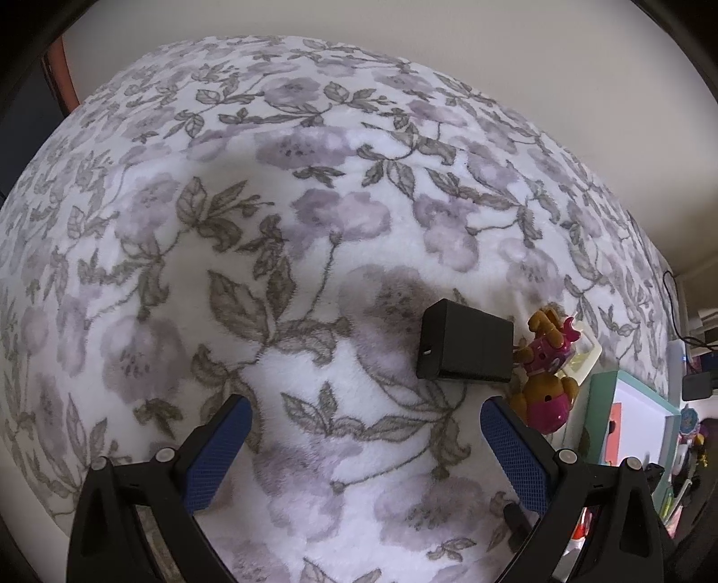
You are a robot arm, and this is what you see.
The point at <543, 329> lies at roughly 14.3 cm from the camera.
In this image, the depth of the point at <331, 225> is roughly 17.1 cm.
Of the point at <350, 494> and the point at <228, 213>, the one nearer the lens is the point at <350, 494>.
Of the point at <278, 508> and the point at <225, 155>, the one farther from the camera is the point at <225, 155>.
The distance from the camera to the point at <393, 353> is 15.6 cm.
Taking depth into account, the point at <331, 225> and the point at <225, 155> are 11.1 cm apart.
